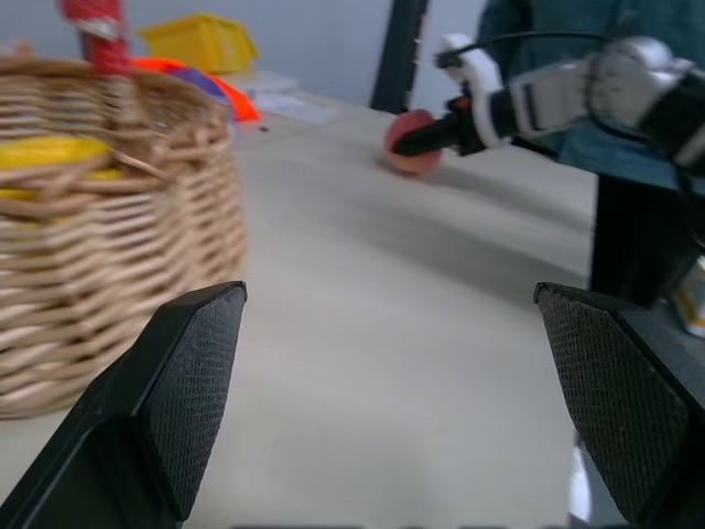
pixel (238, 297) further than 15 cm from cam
no
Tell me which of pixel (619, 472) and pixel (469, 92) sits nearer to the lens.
pixel (619, 472)
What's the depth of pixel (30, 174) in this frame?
13.5 cm
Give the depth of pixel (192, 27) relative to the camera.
64.2 cm
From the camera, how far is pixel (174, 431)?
6.5 cm
